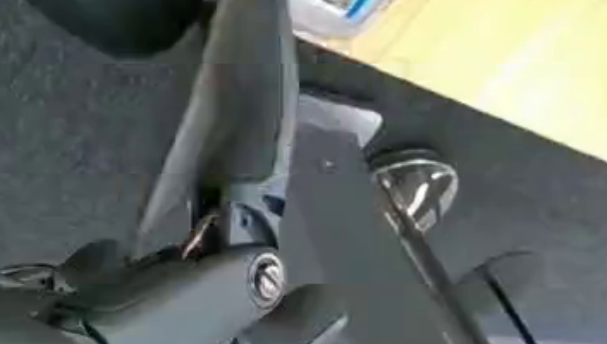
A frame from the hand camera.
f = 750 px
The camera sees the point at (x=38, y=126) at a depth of 116.2 centimeters.
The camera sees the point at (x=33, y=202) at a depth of 128.5 centimeters.
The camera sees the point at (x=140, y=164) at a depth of 132.7 centimeters.
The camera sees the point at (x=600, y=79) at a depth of 30.3 centimeters.
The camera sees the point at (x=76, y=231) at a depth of 138.9 centimeters.
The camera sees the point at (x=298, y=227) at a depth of 116.9 centimeters.
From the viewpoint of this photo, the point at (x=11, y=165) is 119.9 centimeters away.
